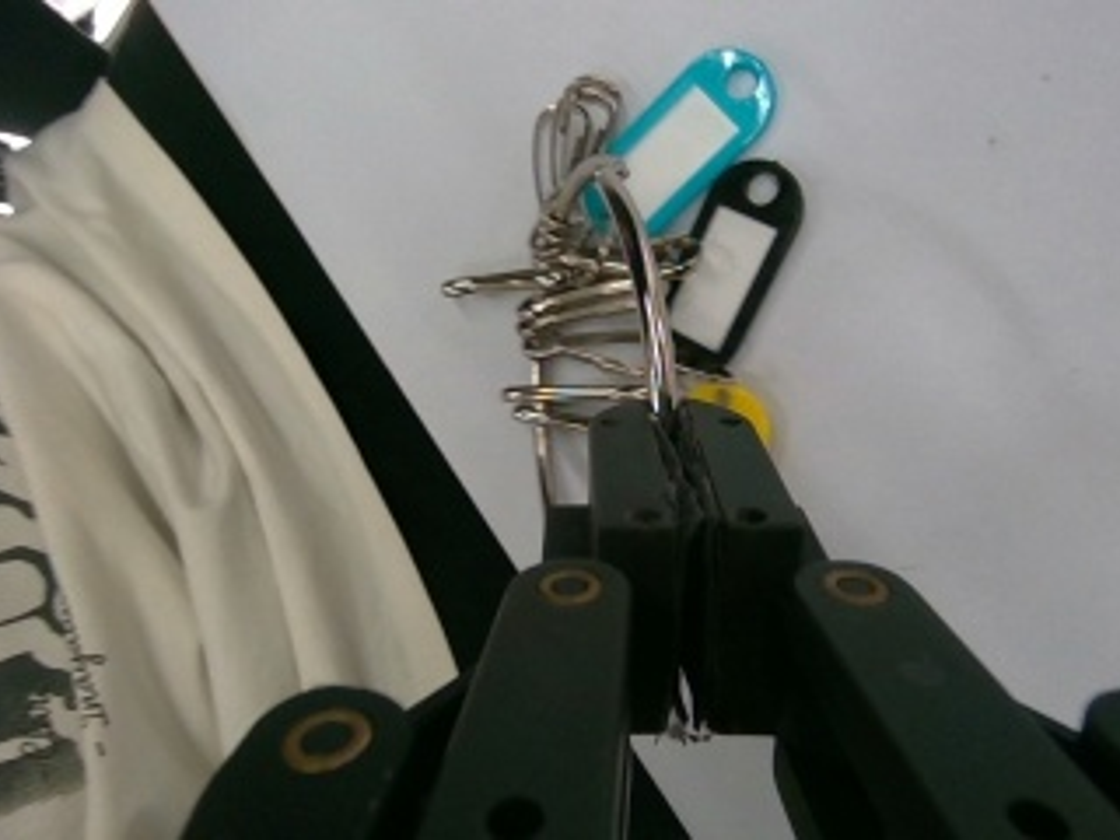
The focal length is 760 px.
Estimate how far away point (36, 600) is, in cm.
28.2
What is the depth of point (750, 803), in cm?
17.5
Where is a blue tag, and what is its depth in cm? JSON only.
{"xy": [687, 134], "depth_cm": 16.3}
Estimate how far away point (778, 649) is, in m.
0.079
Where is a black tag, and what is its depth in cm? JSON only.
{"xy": [736, 257], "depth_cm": 16.1}
